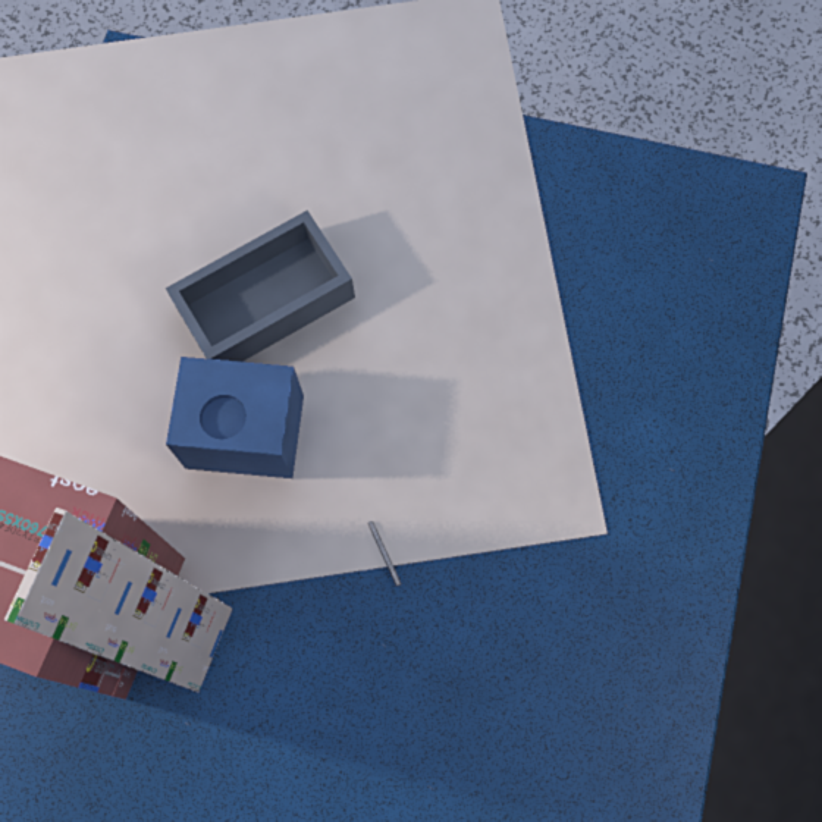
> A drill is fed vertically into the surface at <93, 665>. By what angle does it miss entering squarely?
90°.
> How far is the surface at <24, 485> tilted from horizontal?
0°.
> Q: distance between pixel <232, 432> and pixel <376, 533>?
122 mm.
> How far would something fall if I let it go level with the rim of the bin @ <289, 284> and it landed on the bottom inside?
27 mm.
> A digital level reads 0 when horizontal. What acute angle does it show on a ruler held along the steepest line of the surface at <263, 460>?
89°.
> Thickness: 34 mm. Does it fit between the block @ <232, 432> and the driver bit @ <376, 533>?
Yes.
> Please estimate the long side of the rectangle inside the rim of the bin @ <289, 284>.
103 mm.
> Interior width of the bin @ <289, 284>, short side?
50 mm.
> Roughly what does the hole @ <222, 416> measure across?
31 mm.
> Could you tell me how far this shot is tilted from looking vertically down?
18°.
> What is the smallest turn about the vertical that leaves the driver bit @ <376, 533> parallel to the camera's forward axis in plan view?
21°.
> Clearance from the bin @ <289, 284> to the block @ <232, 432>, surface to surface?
9 mm.
